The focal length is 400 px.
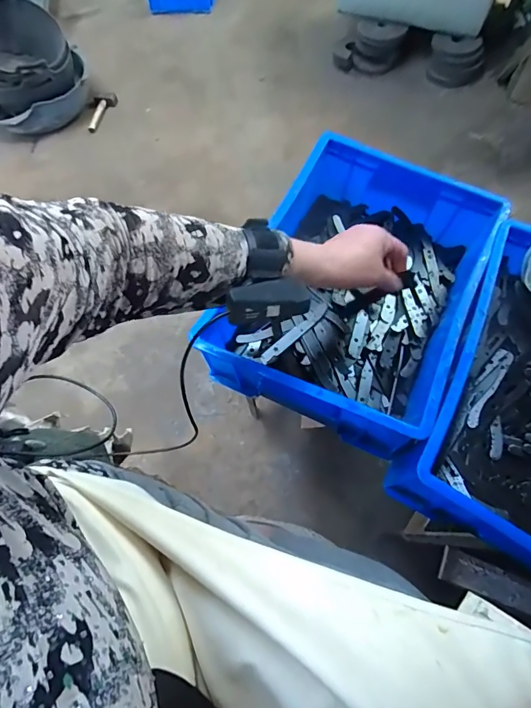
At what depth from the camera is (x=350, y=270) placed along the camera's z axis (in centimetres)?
41.2

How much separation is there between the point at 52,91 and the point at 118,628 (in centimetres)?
208.4

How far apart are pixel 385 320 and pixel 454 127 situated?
56.65 inches

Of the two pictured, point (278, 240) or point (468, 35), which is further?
point (468, 35)

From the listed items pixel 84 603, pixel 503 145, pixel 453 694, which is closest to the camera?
pixel 84 603

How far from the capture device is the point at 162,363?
135.4 cm

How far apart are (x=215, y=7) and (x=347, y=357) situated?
2.594 metres

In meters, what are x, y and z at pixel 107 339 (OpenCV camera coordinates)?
(-0.539, -0.051, 1.376)

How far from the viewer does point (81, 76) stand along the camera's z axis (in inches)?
68.30

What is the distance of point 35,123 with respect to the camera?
5.727 ft

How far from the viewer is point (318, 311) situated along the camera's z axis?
22.20 inches

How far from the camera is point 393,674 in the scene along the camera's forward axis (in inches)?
11.85

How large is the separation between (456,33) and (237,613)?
2.266 m

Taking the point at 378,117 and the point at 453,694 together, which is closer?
the point at 453,694

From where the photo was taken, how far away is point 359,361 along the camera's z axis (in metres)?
0.563

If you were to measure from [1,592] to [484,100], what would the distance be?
2.364 m

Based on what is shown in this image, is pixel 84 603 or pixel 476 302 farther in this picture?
pixel 476 302

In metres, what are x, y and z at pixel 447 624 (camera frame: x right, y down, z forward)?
(0.151, 0.224, 0.333)

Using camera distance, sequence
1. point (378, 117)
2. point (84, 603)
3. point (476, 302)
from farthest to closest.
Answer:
1. point (378, 117)
2. point (476, 302)
3. point (84, 603)

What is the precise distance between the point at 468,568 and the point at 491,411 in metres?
0.195

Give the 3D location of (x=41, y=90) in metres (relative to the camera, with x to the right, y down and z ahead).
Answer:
(-0.908, -1.066, 1.633)

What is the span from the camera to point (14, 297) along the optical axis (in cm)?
17.9

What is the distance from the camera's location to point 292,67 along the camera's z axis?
6.339 feet
